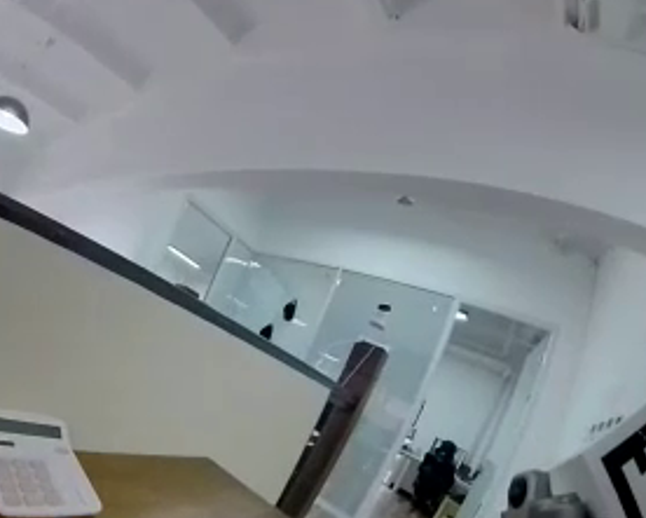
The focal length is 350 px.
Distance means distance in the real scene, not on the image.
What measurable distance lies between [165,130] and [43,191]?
2078mm

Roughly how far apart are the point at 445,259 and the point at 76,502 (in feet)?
13.421

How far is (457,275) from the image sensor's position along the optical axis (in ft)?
13.129

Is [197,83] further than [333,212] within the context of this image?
No

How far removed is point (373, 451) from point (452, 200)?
247.1cm

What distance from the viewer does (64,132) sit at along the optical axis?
3.944 metres

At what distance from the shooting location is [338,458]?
5.197ft

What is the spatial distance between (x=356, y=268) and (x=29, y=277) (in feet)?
13.114

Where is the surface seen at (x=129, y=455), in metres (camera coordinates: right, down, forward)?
(-0.275, 0.291, 0.419)

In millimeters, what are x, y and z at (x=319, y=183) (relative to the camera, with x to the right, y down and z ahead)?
(-14, -537, 2749)

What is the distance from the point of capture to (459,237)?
3.999 m

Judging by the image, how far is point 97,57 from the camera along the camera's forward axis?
10.982 feet

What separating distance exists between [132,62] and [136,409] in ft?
14.047

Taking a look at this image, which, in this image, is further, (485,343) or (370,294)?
(485,343)

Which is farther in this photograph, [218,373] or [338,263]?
[338,263]

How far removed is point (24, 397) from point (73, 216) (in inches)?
173.63

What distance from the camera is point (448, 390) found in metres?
4.961

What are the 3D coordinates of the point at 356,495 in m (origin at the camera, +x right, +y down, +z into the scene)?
(0.522, 2.311, 3.251)

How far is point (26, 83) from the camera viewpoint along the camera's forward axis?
3.234m

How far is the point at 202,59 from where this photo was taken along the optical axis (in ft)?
11.607

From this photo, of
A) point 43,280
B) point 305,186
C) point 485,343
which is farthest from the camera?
point 485,343

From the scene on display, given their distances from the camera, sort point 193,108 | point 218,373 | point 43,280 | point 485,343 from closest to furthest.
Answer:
point 43,280 < point 218,373 < point 193,108 < point 485,343

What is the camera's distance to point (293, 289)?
14.707 ft
